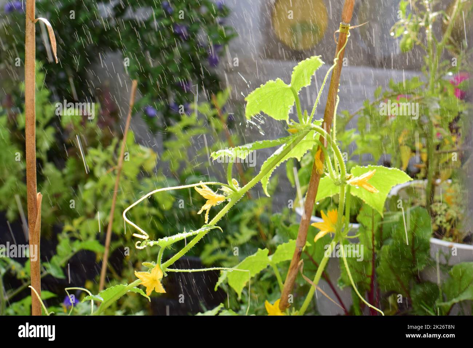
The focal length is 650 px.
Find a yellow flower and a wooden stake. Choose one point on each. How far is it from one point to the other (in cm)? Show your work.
Yellow flower: pixel (210, 199), depth ≈ 86.9 cm
Wooden stake: pixel (115, 189), depth ≈ 137.9 cm
Offset in the image plane ≈ 22.1 cm
Depth offset = 137.9 - 86.9 = 51.0 cm
Straight-line distance = √(offset in the image plane² + depth offset²) = √(22.1² + 51.0²) = 55.6 cm
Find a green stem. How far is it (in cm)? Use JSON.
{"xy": [235, 199], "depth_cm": 88.9}
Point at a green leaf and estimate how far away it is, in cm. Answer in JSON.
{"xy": [404, 253], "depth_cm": 126.8}
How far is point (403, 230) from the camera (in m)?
1.271
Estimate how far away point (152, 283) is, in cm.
83.9
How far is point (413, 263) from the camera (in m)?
1.273
